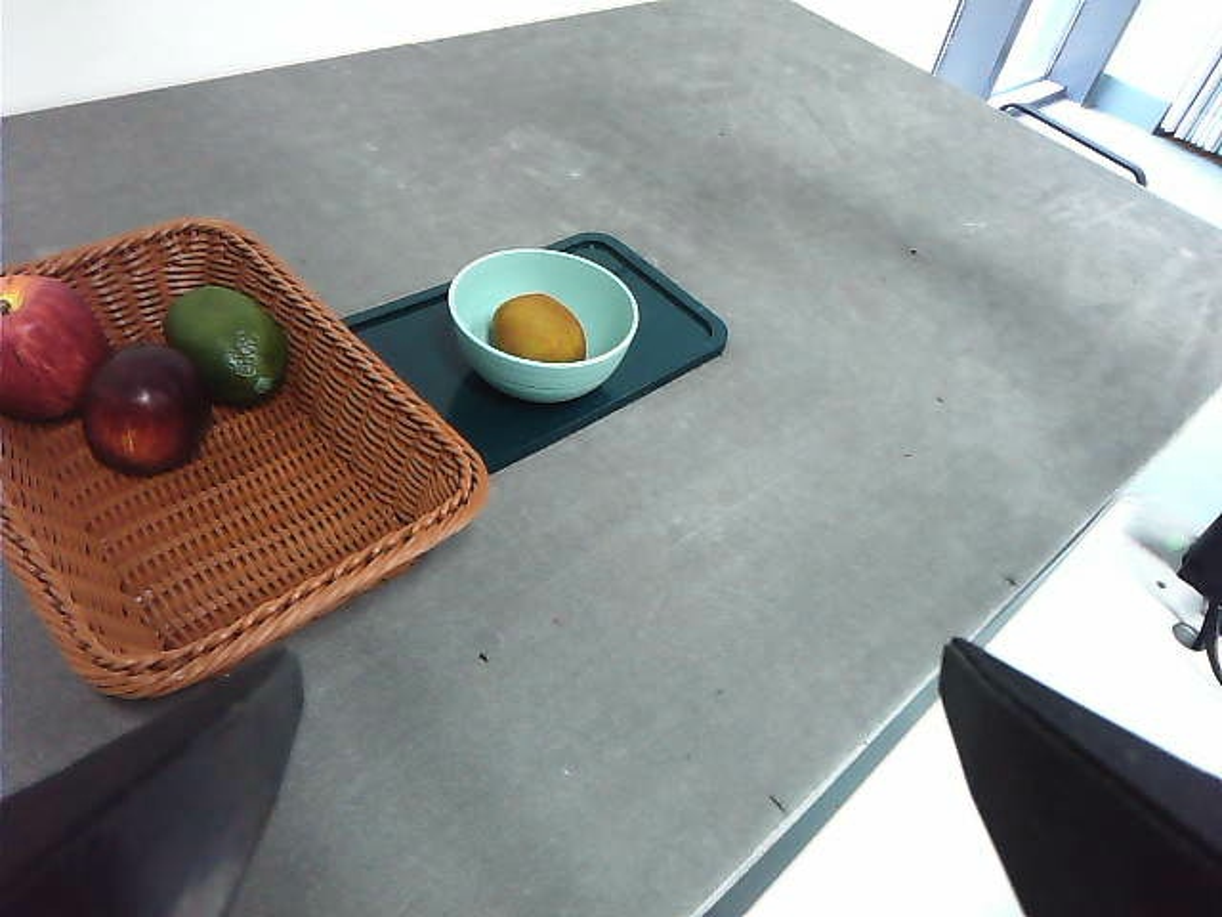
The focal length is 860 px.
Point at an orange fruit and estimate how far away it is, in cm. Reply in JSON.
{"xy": [539, 325], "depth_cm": 54.5}
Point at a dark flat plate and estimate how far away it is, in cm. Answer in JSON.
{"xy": [659, 325], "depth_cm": 64.0}
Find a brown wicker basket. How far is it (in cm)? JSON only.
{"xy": [212, 480], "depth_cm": 47.1}
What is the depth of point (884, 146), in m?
0.91
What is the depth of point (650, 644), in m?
0.46
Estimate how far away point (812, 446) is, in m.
0.58
